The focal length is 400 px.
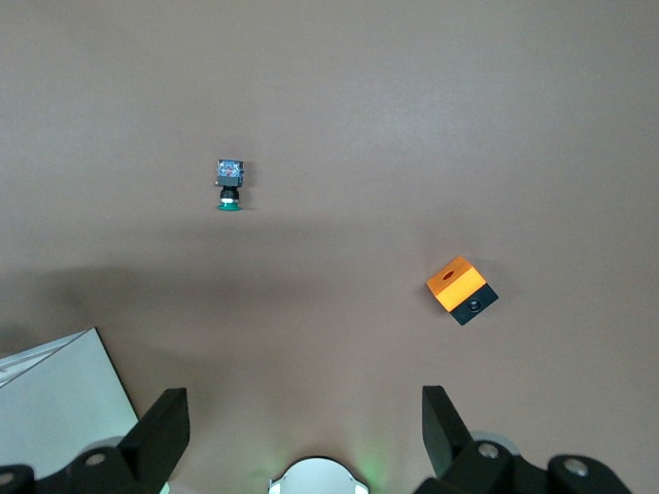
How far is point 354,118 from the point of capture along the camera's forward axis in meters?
0.618

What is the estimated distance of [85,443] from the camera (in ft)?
1.986

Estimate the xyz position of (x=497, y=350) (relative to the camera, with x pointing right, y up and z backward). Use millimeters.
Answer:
(289, -178, -691)

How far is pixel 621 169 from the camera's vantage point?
616 mm

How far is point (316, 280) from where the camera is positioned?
0.677 m

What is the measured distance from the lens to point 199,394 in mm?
733

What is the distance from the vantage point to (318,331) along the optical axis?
0.698 metres

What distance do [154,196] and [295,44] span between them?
0.329m

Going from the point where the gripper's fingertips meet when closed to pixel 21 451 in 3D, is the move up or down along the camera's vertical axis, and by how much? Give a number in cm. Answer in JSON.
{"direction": "down", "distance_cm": 19.9}

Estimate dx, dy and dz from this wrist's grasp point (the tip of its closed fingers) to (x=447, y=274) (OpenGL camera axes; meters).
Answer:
(0.195, 0.019, -0.470)

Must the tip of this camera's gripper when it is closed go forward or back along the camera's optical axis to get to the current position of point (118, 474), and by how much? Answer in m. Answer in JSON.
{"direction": "back", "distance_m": 0.067}

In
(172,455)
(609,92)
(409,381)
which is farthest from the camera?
(409,381)

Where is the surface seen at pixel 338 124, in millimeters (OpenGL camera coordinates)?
(10, 194, -620)

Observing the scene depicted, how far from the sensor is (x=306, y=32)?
0.593 m

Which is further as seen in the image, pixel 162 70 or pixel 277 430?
pixel 277 430

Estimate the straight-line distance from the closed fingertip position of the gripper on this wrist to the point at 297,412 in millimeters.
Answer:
622

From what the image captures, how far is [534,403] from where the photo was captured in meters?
0.710

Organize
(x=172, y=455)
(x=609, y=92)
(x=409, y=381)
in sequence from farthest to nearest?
1. (x=409, y=381)
2. (x=609, y=92)
3. (x=172, y=455)

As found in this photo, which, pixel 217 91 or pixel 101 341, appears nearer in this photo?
pixel 217 91

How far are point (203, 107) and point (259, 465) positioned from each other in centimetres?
65.9

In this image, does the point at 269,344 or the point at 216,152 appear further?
the point at 269,344

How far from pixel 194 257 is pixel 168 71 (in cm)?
29.8

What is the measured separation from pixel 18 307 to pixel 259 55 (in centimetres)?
61.4

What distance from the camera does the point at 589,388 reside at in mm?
699

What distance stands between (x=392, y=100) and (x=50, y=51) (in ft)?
1.756

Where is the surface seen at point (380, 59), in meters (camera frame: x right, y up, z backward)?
(0.073, 0.285, -0.597)

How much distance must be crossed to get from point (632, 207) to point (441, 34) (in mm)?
407
